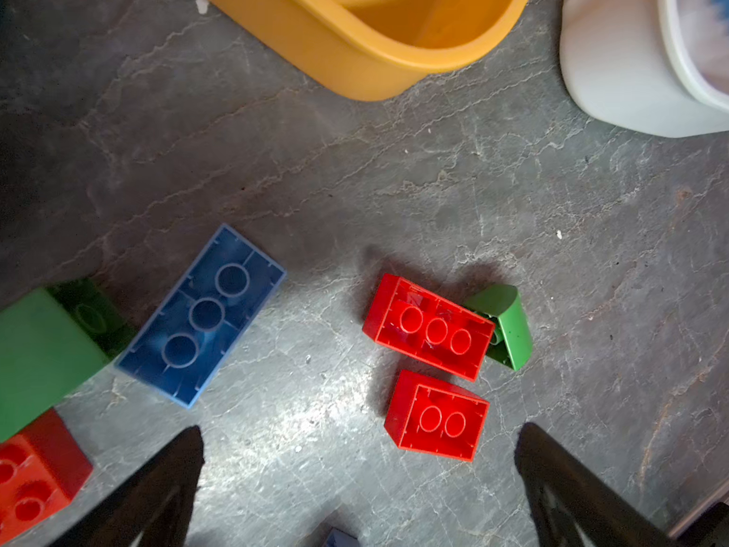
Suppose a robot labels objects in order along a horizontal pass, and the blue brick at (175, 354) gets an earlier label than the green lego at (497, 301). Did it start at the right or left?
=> left
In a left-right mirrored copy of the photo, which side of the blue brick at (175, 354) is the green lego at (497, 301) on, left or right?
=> left
